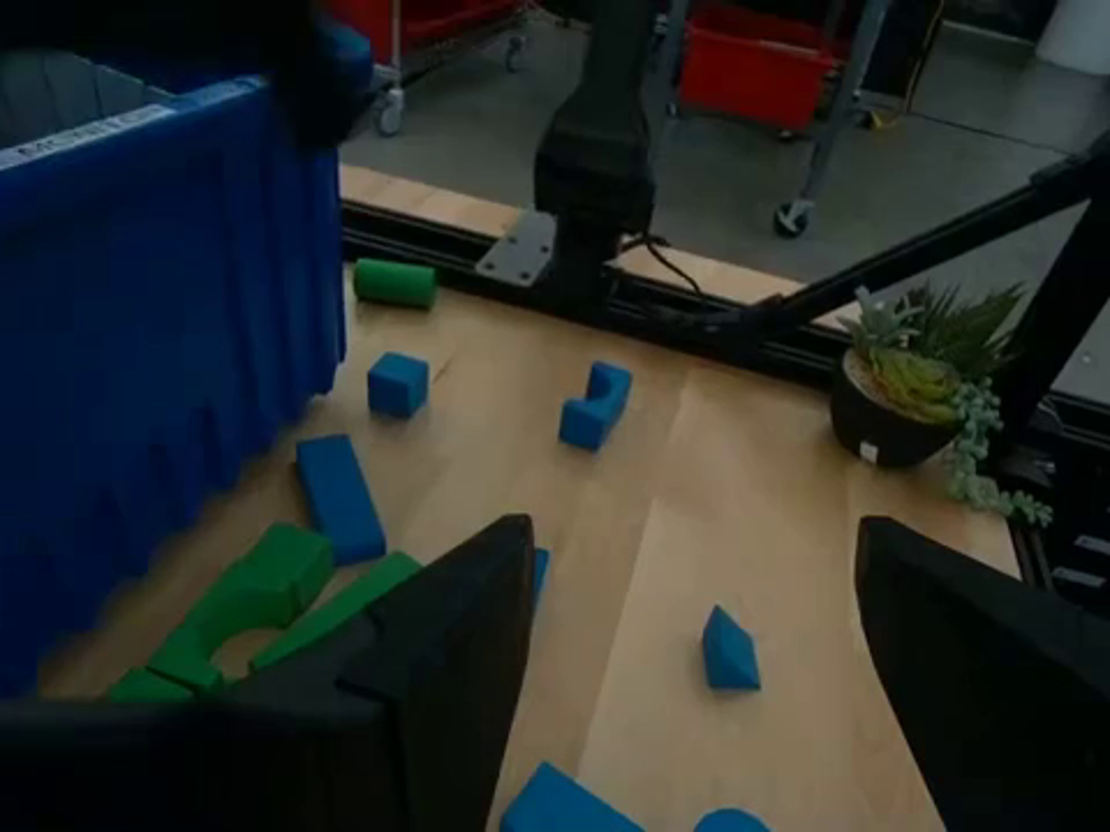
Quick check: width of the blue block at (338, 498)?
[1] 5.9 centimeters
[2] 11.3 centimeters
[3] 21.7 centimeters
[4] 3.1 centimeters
[4]

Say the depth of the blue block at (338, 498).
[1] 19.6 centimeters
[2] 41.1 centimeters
[2]

